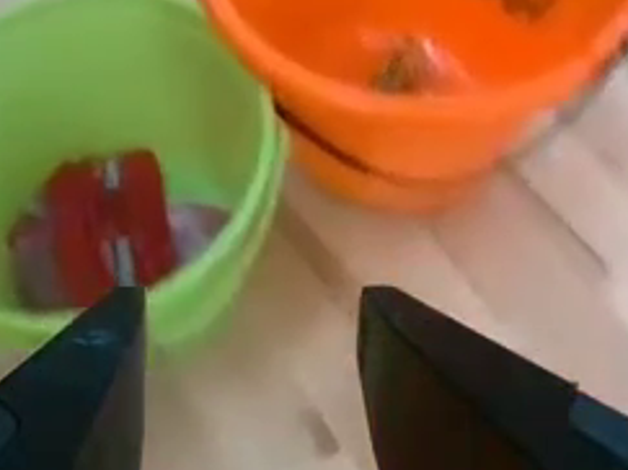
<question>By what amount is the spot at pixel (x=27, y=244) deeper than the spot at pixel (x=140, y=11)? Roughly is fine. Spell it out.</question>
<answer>Fifty-four millimetres</answer>
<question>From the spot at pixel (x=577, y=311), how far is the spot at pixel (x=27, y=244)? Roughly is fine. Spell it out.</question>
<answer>Two hundred fifty-one millimetres</answer>
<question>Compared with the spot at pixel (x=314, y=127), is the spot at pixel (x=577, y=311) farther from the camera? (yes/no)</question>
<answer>Yes</answer>
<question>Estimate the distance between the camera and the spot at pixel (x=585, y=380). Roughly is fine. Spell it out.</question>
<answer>Three hundred seventy-seven millimetres</answer>
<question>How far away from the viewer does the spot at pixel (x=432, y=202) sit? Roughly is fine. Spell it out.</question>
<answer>Four hundred six millimetres</answer>
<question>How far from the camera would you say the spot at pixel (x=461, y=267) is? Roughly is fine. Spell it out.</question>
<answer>Three hundred ninety-eight millimetres</answer>
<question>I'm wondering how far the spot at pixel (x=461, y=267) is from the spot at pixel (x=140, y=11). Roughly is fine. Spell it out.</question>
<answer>One hundred eighty-four millimetres</answer>
